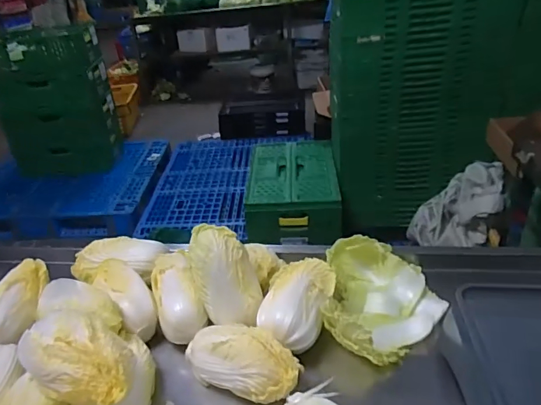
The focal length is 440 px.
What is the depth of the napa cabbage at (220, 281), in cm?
71.1
